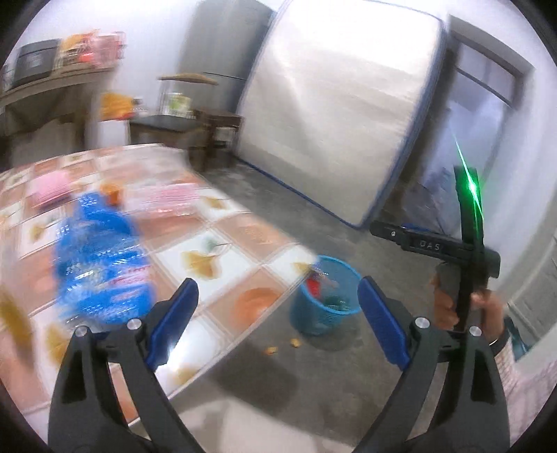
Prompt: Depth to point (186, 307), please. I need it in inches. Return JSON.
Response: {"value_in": 3.8}

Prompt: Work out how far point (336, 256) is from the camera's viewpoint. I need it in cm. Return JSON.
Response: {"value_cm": 116.4}

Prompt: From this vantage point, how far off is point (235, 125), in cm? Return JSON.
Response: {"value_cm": 150.7}

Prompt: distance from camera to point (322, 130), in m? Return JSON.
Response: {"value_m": 1.431}

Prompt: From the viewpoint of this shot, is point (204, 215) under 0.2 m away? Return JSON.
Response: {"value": false}

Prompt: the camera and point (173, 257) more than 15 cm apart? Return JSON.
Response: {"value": true}

